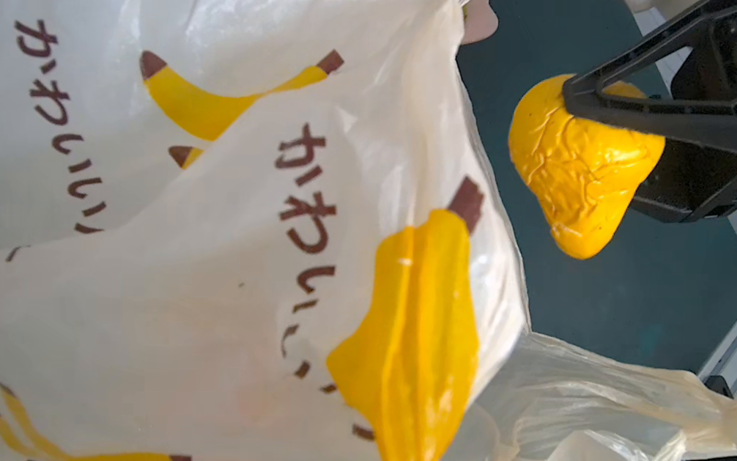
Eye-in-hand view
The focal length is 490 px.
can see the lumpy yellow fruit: Yes
